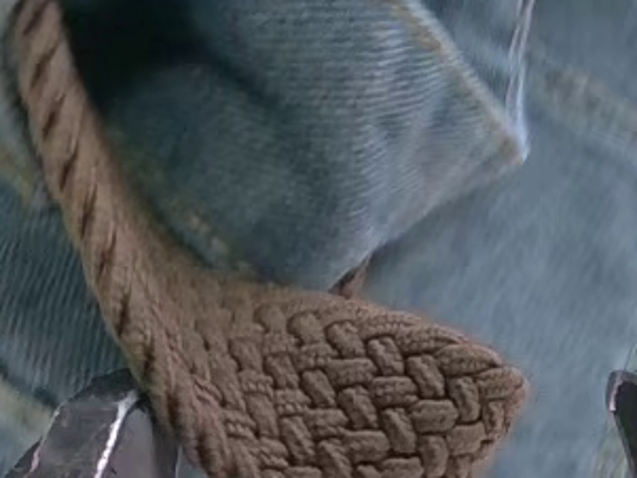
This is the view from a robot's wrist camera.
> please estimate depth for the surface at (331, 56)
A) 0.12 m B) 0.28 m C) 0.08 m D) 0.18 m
A) 0.12 m
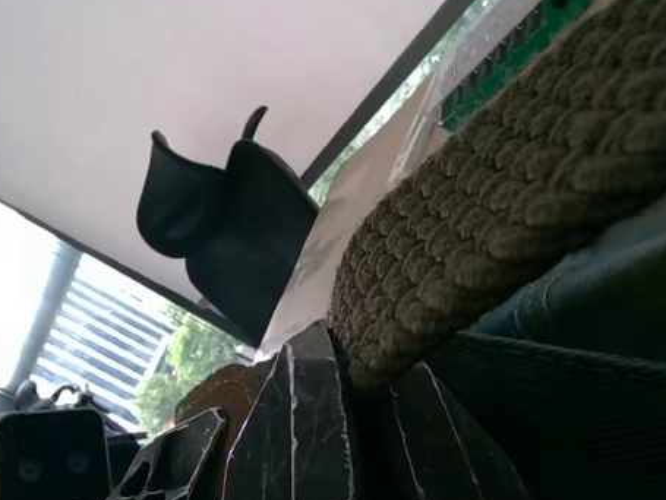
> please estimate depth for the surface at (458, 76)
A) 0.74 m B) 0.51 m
B) 0.51 m
